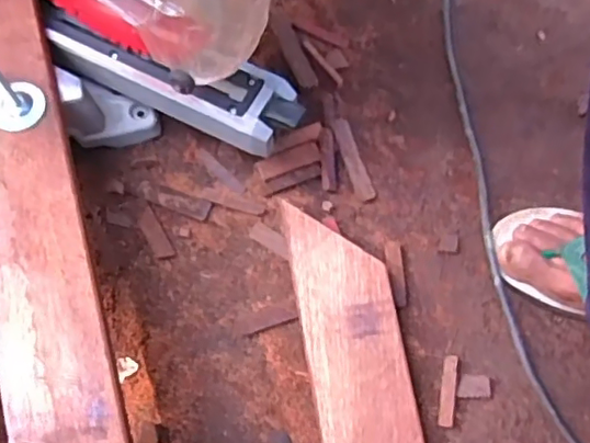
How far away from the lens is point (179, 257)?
634mm

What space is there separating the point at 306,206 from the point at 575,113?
283 millimetres

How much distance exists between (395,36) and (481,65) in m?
0.097

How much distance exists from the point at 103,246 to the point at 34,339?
5.80 inches

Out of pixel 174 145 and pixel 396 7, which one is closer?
pixel 174 145

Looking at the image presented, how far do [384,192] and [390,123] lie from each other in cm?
7.9

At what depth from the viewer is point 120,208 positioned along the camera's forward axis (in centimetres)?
64.2

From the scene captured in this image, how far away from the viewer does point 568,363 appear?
0.592 meters

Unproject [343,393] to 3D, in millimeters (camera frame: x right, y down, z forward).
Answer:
(43, 155, 564)

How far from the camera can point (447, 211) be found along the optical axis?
65.8cm

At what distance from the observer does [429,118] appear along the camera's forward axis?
69.7 centimetres

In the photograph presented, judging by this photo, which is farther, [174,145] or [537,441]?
[174,145]

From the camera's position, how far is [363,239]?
64.9 centimetres

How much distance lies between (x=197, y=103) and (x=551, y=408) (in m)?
0.419

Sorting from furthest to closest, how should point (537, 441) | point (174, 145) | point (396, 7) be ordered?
point (396, 7) → point (174, 145) → point (537, 441)

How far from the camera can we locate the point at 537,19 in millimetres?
725

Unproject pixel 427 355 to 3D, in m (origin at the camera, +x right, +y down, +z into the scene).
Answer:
(0.122, 0.127, 0.595)

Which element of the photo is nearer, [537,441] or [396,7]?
[537,441]

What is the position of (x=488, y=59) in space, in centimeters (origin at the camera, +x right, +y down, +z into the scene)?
(20.0, -16.4, 71.2)

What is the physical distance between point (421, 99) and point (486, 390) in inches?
12.21

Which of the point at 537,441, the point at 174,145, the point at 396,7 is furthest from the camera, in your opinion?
the point at 396,7

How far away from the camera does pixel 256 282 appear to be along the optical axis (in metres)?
0.629

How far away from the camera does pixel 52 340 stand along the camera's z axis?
0.495 m
